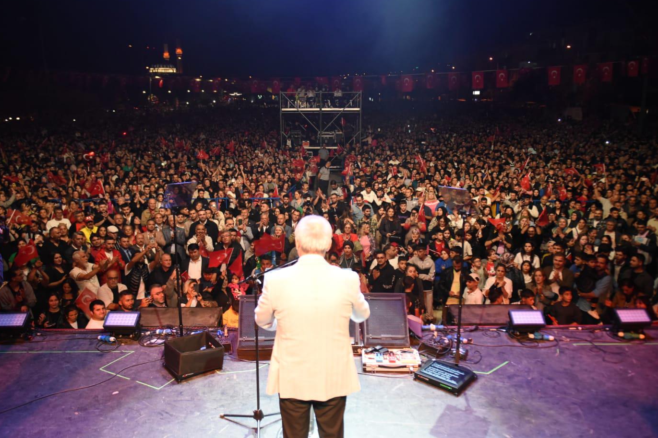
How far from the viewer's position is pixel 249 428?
9.20 ft

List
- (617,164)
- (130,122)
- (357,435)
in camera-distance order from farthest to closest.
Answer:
(130,122) → (617,164) → (357,435)

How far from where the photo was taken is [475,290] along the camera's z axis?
483 centimetres

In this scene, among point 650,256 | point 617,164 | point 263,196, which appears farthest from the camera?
point 617,164

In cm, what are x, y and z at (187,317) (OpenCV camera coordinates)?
(-139, 97, 424)

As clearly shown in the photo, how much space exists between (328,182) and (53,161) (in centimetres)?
770

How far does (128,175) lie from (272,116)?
77.3ft

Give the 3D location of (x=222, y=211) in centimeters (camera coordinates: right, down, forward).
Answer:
(-189, -14, 770)

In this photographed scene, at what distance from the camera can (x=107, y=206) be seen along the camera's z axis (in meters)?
6.90

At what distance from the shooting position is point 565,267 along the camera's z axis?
4.95 metres

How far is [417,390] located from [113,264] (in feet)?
11.8

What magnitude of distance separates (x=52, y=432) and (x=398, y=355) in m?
2.48

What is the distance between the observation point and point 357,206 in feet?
24.7

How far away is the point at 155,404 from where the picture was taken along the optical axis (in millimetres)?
3058

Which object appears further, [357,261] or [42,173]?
[42,173]

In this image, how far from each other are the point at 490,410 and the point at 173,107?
45305 mm

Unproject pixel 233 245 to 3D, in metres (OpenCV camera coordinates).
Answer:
(-1.22, 0.34, 5.49)

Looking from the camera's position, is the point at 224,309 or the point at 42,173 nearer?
the point at 224,309

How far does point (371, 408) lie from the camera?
9.90 feet

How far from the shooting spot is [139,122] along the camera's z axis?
89.6ft

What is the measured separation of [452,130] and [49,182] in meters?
18.8

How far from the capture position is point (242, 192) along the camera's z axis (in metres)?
9.14

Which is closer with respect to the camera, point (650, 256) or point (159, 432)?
point (159, 432)
